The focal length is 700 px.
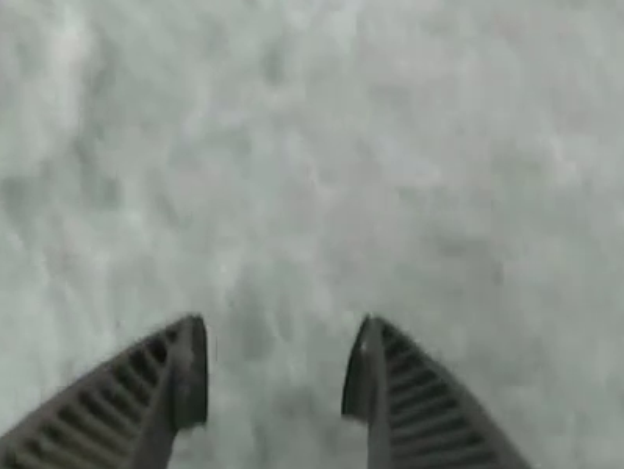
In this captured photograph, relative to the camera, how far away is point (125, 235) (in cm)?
15.2

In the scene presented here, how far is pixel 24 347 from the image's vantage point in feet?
0.46

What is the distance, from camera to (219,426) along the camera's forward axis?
0.15m

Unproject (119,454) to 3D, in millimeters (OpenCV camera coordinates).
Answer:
(-26, 29, 93)

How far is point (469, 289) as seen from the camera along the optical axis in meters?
0.17

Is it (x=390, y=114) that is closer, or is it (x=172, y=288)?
(x=172, y=288)

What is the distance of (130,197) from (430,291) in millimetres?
73

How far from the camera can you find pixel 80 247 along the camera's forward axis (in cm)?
14.9

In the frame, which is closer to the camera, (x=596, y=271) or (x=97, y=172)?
(x=97, y=172)

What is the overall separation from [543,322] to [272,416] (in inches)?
2.76

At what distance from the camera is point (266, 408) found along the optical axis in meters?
0.15

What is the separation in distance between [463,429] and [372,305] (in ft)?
0.21

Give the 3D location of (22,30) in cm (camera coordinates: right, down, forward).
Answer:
(-6.6, -4.7, 15.6)

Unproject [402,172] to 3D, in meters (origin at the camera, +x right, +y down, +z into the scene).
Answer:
(0.022, -0.015, 0.174)

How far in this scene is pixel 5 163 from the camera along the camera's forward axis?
14.8cm

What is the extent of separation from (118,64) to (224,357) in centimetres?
7.2

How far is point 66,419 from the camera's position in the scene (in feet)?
0.32

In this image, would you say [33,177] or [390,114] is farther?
[390,114]

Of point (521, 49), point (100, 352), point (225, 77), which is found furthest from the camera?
point (521, 49)

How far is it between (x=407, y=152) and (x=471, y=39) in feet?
0.13

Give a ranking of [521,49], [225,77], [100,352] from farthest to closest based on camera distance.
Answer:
[521,49], [225,77], [100,352]

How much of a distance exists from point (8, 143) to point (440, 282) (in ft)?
0.34

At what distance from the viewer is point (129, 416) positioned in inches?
4.03
